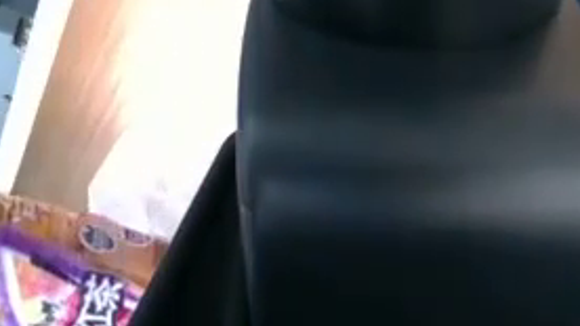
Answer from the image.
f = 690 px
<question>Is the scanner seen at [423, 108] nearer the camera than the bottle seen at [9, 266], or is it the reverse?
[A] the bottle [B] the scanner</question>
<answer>B</answer>
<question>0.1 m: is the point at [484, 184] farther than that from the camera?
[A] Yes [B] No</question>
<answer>B</answer>
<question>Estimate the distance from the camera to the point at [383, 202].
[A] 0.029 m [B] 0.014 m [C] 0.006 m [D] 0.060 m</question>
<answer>D</answer>
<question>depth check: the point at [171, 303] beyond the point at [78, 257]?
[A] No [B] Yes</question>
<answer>A</answer>
